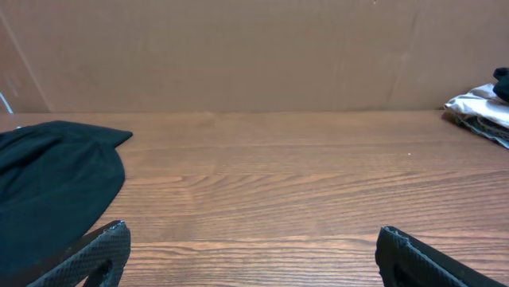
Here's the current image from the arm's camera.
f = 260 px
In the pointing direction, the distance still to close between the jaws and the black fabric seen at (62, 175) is 24 cm.
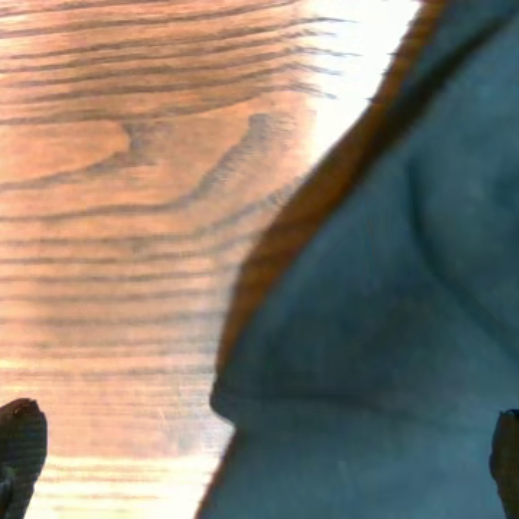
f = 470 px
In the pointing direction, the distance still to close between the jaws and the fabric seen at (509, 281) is 5 cm.
